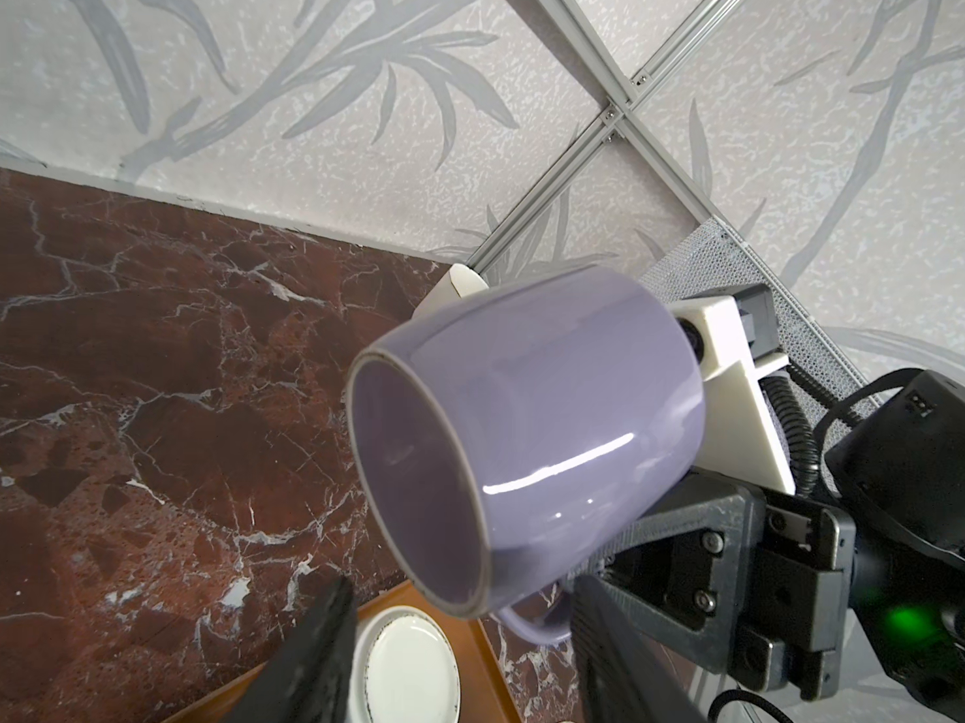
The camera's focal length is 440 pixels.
Q1. From the camera's point of view, does the lilac ceramic mug near (525, 403) need to move closer or farther to get to the brown tray near (490, 718)?
A1. Farther.

Q2. In the image, does the gripper appear to the left of the brown tray near (490, 718)? (yes/no)
A2. Yes.

Q3. Which horizontal side of the lilac ceramic mug near (525, 403) does the robot's hand occupy in the photo?
A3. Left.

Q4. Toward the brown tray near (490, 718) in the image: is the lilac ceramic mug near (525, 403) moved up or down?
A4. Down.

